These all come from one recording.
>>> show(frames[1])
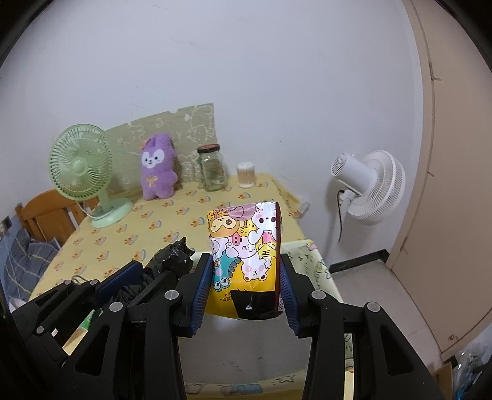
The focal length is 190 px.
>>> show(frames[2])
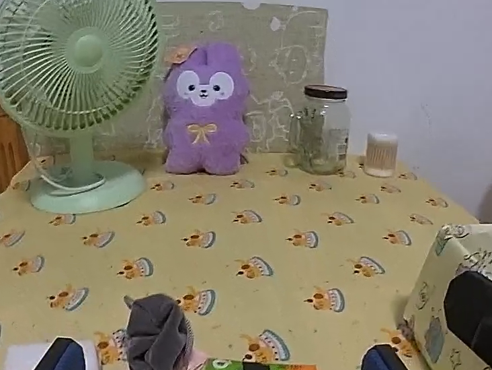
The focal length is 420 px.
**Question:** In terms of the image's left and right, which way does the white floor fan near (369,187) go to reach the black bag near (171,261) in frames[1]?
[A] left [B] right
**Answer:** [A] left

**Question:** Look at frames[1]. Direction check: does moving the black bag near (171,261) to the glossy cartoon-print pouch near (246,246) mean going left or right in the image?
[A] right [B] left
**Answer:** [A] right

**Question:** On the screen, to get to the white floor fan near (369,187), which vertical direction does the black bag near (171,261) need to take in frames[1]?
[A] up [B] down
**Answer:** [A] up

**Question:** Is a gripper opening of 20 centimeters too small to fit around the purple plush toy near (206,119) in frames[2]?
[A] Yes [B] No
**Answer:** [B] No

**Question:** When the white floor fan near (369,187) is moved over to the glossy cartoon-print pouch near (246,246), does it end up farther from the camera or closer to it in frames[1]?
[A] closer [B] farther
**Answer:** [A] closer

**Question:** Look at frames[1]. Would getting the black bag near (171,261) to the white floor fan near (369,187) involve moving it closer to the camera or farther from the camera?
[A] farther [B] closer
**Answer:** [A] farther

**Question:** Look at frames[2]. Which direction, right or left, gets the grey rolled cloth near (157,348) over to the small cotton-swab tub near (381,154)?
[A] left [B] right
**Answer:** [B] right

